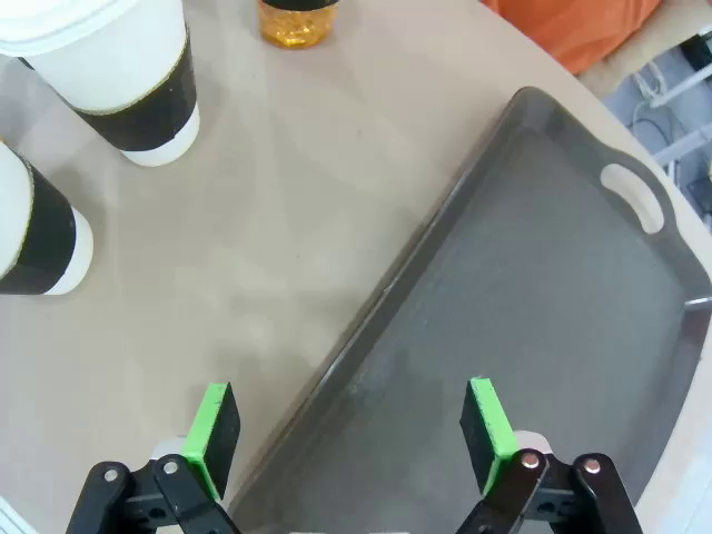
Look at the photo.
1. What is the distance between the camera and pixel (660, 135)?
151.9cm
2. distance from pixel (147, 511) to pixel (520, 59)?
39.5cm
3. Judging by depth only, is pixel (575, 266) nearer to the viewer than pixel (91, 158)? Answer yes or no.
No
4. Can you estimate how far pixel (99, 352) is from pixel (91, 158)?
13.4cm
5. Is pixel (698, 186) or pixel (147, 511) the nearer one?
Pixel (147, 511)
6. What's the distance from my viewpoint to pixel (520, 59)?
30.6cm
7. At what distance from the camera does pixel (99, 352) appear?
22.0cm
